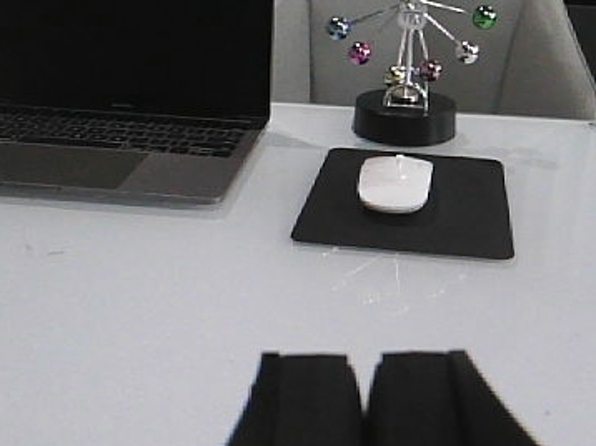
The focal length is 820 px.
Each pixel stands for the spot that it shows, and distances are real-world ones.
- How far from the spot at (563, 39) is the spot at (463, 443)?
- Around 91.9 centimeters.
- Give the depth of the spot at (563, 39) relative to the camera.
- 93.5 centimeters.
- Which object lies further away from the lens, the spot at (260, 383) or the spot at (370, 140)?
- The spot at (370, 140), I'd say.
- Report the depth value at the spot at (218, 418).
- Roughly 42.1 centimeters.
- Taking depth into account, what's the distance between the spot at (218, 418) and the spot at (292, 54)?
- It's about 66.1 centimeters.
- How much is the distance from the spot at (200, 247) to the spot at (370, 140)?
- They're about 27.7 centimeters apart.
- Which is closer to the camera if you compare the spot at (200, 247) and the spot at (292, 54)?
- Should be the spot at (200, 247).
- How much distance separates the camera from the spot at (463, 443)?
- Roughly 9.7 centimeters from the viewpoint.
